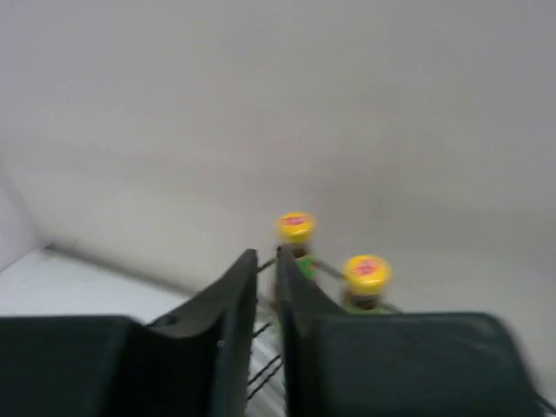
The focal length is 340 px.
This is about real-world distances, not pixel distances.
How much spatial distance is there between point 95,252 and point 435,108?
0.736m

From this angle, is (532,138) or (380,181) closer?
(532,138)

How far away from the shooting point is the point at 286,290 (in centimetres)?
9.6

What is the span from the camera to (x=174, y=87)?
17.89 inches

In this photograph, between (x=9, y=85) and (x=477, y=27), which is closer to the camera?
(x=477, y=27)

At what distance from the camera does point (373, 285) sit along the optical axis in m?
0.251

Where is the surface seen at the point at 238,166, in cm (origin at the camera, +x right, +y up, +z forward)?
(-5.9, 6.3, 48.9)

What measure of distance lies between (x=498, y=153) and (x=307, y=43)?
0.753 ft

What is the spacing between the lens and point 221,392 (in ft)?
0.216

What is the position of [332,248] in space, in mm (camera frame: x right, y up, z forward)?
(78, -56, 508)

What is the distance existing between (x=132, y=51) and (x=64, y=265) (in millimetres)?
514

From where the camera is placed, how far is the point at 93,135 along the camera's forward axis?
1.854 ft

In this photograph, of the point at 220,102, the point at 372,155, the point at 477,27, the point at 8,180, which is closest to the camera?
the point at 477,27

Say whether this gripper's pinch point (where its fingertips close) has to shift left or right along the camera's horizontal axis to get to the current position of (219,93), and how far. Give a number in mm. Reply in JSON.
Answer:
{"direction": "left", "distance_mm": 71}

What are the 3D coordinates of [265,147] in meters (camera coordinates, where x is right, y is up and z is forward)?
(-0.019, 0.084, 0.455)

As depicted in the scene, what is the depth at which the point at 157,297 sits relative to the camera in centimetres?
66.0

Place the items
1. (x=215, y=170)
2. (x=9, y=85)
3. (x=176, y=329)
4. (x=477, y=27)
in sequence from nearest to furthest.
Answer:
(x=176, y=329) → (x=477, y=27) → (x=215, y=170) → (x=9, y=85)

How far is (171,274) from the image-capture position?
0.703 m

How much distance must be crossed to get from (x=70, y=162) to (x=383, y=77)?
566mm

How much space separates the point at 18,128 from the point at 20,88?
96 millimetres

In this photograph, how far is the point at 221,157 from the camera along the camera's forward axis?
1.615ft

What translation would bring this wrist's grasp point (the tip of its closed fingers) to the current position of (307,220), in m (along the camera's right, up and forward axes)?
(0.030, 0.011, 0.154)

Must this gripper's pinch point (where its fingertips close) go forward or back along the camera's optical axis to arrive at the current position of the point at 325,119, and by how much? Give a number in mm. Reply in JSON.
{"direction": "forward", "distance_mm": 254}

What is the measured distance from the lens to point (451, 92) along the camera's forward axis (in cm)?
33.8

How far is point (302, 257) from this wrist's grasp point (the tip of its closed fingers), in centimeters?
16.6

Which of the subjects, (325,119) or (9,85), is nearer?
(325,119)

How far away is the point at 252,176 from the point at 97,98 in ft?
0.874
